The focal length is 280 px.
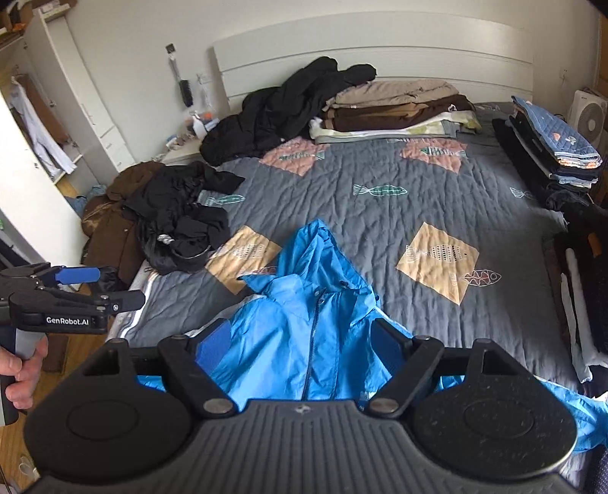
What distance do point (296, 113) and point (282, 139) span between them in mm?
130

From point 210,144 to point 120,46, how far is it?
46.50 inches

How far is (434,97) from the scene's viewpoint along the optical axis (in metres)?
0.939

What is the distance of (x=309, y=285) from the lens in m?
0.576

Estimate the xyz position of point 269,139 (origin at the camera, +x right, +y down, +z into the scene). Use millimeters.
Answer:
(-132, -484, 1111)

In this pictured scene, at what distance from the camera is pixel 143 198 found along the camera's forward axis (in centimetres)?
98.1

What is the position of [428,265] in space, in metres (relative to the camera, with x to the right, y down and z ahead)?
(0.315, 0.025, 0.649)

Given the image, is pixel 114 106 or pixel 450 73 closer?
pixel 450 73

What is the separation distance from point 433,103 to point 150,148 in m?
1.988

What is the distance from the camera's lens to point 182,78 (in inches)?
55.85

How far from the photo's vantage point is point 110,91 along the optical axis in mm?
1491

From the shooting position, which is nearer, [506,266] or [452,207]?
[506,266]

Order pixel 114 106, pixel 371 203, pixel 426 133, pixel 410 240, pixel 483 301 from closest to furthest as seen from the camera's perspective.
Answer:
1. pixel 483 301
2. pixel 410 240
3. pixel 371 203
4. pixel 426 133
5. pixel 114 106

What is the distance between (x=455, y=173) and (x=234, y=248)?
2.508 feet

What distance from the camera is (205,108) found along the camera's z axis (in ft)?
5.165

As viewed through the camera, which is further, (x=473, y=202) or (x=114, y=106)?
(x=114, y=106)

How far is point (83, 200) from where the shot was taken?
5.215 feet

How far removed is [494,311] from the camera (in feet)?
1.729

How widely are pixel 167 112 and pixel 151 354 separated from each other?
6.754 ft

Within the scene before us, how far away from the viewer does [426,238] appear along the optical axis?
2.301 feet

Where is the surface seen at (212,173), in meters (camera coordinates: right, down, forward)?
(-0.356, -0.330, 1.074)

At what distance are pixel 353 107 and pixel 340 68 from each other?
0.394 meters

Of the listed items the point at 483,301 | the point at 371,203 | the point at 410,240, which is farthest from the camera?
the point at 371,203
